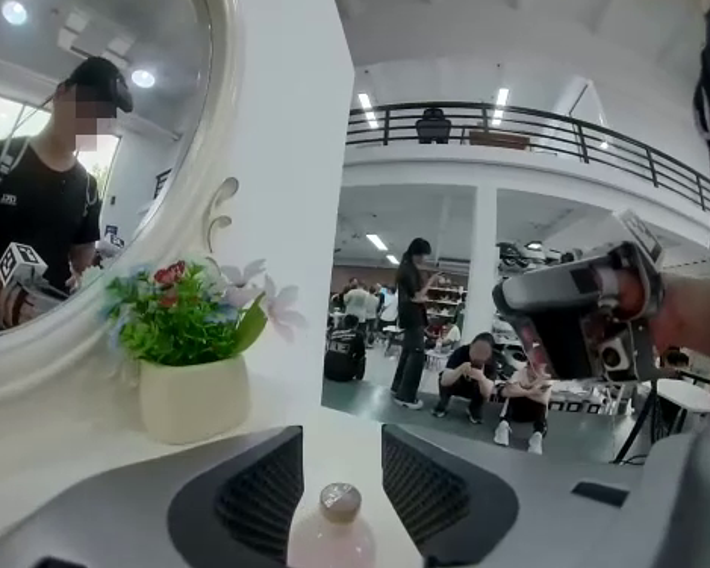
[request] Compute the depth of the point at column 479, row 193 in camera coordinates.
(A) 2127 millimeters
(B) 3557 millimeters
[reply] A
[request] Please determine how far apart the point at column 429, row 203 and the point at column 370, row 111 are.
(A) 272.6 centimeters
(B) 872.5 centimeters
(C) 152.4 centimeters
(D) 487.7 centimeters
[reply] C
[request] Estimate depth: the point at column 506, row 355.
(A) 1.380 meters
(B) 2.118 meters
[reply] B
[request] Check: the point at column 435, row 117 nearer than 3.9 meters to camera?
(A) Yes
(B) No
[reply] A
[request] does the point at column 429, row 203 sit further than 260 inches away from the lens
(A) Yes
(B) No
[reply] B
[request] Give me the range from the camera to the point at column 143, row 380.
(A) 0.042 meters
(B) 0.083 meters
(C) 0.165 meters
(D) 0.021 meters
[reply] C
